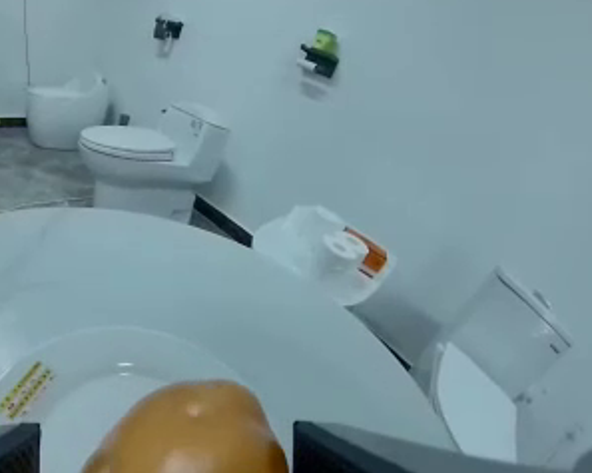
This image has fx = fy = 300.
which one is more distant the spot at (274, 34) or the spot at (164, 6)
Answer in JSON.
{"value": "spot at (164, 6)"}

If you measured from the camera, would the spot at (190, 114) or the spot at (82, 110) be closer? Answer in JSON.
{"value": "spot at (190, 114)"}

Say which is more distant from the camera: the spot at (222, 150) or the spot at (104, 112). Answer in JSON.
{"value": "spot at (104, 112)"}

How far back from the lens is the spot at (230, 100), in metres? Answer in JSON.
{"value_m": 1.70}

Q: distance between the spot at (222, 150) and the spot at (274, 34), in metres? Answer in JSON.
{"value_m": 0.70}

